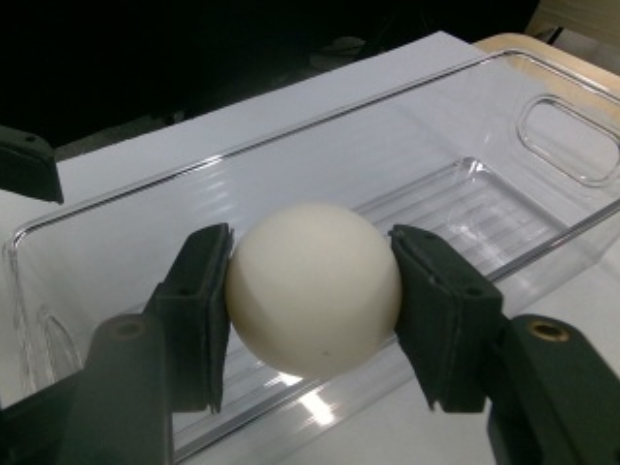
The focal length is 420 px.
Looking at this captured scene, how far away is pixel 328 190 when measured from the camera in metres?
0.231

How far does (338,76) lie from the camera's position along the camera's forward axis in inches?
14.17

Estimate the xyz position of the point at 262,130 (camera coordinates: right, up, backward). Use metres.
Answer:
(-0.036, 0.076, -0.311)

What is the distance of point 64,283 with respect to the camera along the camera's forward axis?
16.7 centimetres

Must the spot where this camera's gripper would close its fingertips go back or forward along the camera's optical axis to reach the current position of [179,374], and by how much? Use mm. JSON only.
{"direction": "back", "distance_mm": 40}

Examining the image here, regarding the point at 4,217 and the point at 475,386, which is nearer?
the point at 475,386

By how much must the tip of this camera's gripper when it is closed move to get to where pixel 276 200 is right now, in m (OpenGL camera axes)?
(-0.016, 0.022, -0.097)

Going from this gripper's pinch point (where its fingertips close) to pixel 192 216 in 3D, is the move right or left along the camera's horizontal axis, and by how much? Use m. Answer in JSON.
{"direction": "left", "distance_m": 0.052}

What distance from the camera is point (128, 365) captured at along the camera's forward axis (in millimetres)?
59

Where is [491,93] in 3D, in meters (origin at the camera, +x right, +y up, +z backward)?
(0.100, 0.078, -0.244)

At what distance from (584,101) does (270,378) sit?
0.200 meters

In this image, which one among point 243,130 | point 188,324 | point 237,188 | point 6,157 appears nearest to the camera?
point 188,324

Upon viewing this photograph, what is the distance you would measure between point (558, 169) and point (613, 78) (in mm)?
227

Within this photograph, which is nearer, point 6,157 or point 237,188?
point 6,157

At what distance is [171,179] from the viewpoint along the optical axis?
0.163 m

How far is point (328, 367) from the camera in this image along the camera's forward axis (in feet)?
0.281

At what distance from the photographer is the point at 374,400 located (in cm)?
18.1

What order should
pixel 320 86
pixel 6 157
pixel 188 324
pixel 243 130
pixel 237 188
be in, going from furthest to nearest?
pixel 320 86, pixel 243 130, pixel 237 188, pixel 6 157, pixel 188 324

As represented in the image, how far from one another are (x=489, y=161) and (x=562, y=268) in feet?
0.278

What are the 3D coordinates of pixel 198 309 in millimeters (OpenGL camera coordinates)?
(-19, -13, -70)

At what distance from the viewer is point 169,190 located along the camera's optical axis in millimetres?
167

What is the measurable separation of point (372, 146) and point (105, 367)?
7.34 inches

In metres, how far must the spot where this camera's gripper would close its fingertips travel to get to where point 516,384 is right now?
0.060

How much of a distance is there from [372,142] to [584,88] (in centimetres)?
10.2

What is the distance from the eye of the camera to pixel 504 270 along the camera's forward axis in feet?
0.443
